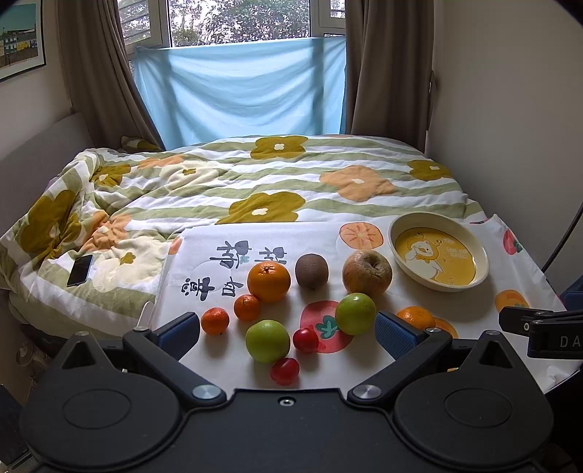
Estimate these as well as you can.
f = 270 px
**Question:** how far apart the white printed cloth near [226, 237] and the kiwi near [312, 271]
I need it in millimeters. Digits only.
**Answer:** 193

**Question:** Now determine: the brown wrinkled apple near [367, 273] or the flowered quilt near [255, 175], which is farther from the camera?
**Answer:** flowered quilt

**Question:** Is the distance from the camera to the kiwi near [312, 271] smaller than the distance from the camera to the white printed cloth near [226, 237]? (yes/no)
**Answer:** Yes.

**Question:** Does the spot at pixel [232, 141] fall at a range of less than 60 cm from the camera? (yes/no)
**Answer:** No.

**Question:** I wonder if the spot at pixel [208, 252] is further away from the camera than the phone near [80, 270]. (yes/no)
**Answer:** No.

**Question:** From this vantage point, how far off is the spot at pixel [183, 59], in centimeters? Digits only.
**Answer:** 122.1

